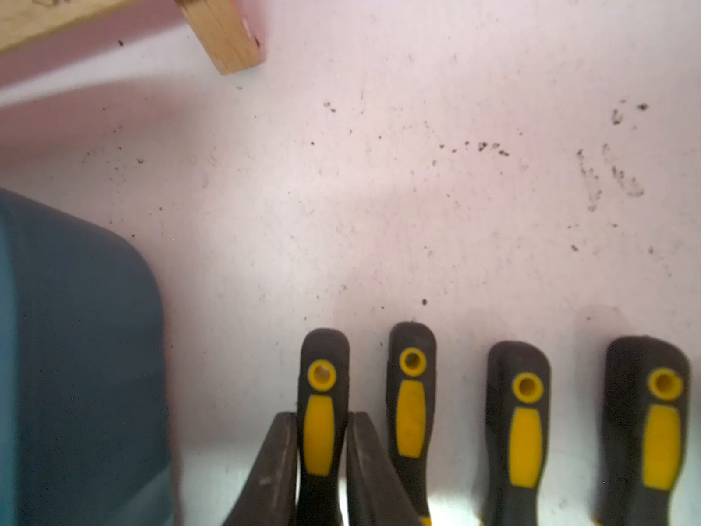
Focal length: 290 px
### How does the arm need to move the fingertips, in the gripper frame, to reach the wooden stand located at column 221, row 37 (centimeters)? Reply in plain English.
Roughly 4.4 centimeters to the left, 11.0 centimeters up and 7.9 centimeters forward.

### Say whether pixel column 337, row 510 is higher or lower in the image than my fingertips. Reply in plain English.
In the image, pixel column 337, row 510 appears lower than the fingertips.

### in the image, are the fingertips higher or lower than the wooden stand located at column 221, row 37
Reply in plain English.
The fingertips are lower in the image.

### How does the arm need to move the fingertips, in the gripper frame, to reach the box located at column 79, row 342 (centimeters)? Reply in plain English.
Roughly 7.1 centimeters to the left, 3.2 centimeters up and 0.2 centimeters forward.

